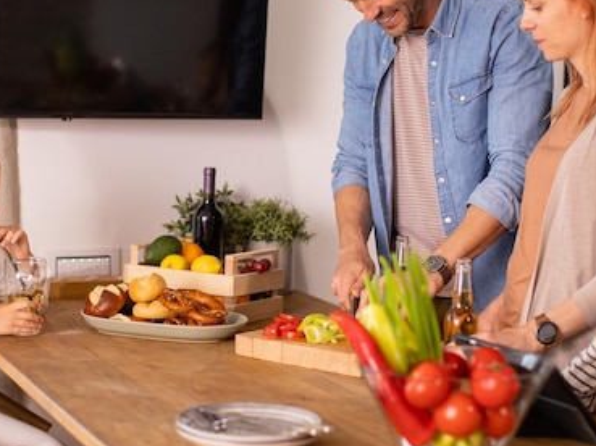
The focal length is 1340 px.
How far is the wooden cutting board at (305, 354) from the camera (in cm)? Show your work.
Endpoints: (234, 340), (358, 363)
Physical span ≈ 25.0 cm
Span in pixels = √((358 - 234)² + (363 - 340)²) = 126 px
Depth = focal length · physical span / span in pixels = 1340 · 25.0 / 126 = 265.9 cm
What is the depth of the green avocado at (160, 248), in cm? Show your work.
Endpoints: (143, 262), (181, 241)
Physical span ≈ 10.9 cm
Span in pixels = √((181 - 143)² + (262 - 241)²) = 43 px
Depth = focal length · physical span / span in pixels = 1340 · 10.9 / 43 = 339.7 cm
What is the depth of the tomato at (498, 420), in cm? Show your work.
Endpoints: (483, 421), (517, 421)
Physical span ≈ 4.5 cm
Span in pixels = 517 - 483 = 34 px
Depth = focal length · physical span / span in pixels = 1340 · 4.5 / 34 = 177.4 cm
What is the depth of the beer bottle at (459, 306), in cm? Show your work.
Endpoints: (460, 259), (460, 335)
Physical span ≈ 13.7 cm
Span in pixels = 335 - 259 = 76 px
Depth = focal length · physical span / span in pixels = 1340 · 13.7 / 76 = 241.6 cm
